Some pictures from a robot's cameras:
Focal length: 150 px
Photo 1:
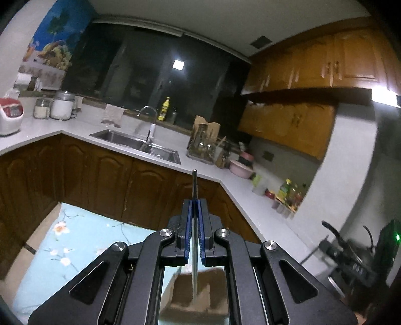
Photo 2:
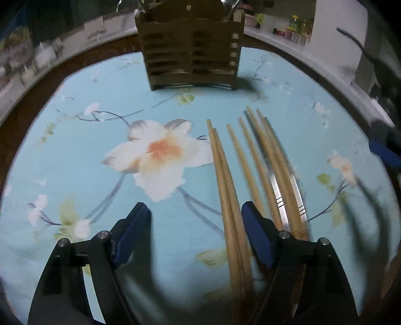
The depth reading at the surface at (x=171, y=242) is 0.1 meters.
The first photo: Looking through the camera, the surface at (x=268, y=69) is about 1.2 meters away.
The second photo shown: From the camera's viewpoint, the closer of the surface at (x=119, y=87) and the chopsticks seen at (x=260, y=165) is the chopsticks seen at (x=260, y=165).
